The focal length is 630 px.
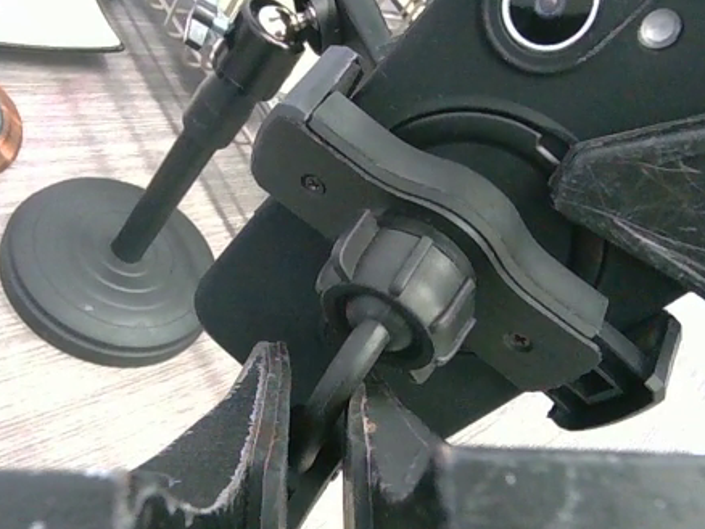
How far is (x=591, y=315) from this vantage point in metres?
0.121

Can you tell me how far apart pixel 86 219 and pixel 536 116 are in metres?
0.263

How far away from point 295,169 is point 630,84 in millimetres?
62

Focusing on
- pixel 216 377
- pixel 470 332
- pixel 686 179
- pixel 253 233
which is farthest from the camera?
pixel 216 377

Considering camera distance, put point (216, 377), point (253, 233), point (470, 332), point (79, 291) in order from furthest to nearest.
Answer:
point (216, 377), point (79, 291), point (253, 233), point (470, 332)

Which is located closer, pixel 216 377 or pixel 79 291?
pixel 79 291

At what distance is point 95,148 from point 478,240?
321mm

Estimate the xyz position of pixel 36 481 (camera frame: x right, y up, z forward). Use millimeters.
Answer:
(-17, -12, 33)

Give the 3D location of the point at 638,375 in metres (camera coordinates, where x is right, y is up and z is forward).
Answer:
(0.055, -0.021, 0.123)

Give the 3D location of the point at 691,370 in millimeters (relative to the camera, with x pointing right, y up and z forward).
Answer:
(356, -112, 670)

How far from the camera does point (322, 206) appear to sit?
0.423 feet

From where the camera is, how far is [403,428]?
0.097m

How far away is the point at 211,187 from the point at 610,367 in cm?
32.9

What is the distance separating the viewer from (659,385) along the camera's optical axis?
12.2 centimetres

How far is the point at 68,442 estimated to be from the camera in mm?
267

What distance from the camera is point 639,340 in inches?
5.10

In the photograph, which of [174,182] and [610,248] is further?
[174,182]

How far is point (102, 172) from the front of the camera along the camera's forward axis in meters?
0.366

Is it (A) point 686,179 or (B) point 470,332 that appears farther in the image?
(B) point 470,332

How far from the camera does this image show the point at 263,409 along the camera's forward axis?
0.344ft

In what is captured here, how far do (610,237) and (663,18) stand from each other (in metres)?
0.037

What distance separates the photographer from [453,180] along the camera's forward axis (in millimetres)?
117

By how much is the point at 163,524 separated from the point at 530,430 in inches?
17.75
